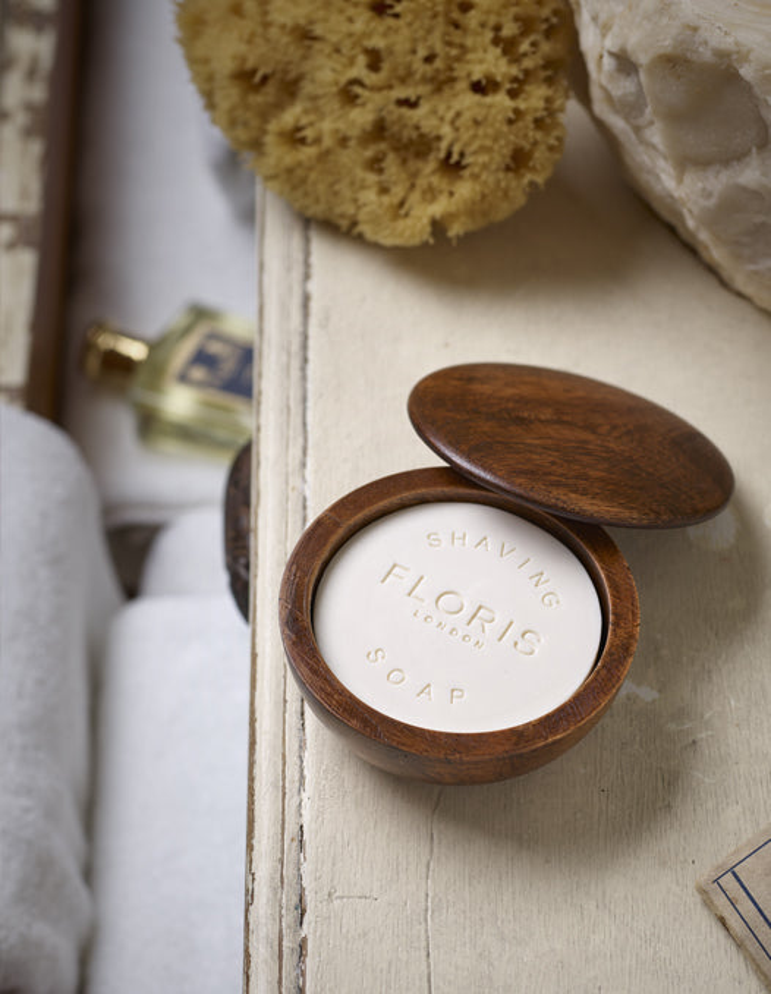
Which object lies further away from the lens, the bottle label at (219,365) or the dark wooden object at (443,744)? bottle label
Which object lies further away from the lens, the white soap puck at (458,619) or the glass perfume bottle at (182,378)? glass perfume bottle
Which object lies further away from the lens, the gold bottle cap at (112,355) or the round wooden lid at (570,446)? gold bottle cap
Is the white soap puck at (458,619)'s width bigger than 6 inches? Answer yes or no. no
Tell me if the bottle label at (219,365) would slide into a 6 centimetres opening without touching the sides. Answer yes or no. yes
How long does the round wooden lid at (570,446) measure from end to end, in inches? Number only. 3.5
